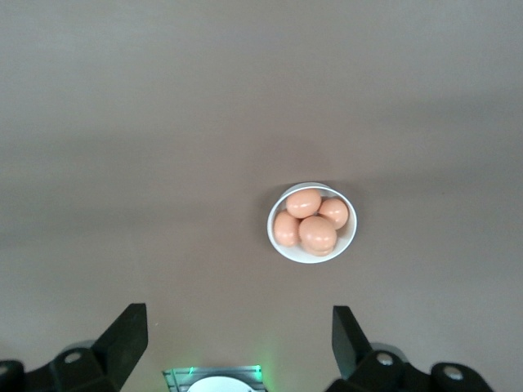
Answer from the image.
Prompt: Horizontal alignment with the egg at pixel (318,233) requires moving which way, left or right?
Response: From what I can see, right.

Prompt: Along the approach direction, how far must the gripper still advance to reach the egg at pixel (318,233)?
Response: The egg at pixel (318,233): 9.0 in.

